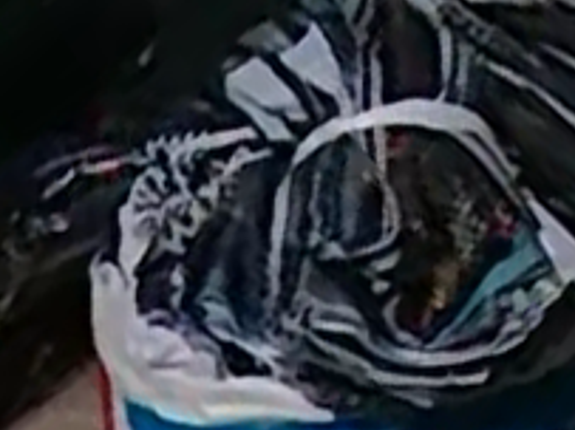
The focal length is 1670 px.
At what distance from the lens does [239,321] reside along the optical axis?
3.462 feet

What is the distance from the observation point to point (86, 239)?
7.403 ft

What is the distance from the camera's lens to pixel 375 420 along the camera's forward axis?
110.5 cm

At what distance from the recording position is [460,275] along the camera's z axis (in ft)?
3.27

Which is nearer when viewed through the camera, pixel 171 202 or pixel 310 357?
pixel 310 357

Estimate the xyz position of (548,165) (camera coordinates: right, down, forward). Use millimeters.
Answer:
(173, -33, 1101)

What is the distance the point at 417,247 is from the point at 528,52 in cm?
19.3

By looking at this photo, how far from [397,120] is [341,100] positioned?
39mm

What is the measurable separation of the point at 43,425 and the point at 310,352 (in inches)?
47.11

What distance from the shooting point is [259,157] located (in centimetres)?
114.5

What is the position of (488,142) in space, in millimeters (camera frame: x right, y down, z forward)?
(126, -45, 1042)

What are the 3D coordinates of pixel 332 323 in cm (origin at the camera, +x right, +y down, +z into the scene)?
(2.7, 6.5, 100.3)

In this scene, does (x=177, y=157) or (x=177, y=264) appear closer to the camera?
(x=177, y=264)

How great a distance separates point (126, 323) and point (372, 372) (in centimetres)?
20.6

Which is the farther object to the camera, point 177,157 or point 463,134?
point 177,157

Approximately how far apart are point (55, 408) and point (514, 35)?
1.21 metres

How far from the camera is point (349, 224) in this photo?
997 mm

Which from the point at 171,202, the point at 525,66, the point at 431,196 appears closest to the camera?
the point at 431,196

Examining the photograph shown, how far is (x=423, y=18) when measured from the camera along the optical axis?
109.4 cm

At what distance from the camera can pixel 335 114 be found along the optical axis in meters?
1.05

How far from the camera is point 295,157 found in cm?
106.7

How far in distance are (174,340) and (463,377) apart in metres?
0.20

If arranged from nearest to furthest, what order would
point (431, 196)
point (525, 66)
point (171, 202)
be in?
1. point (431, 196)
2. point (525, 66)
3. point (171, 202)
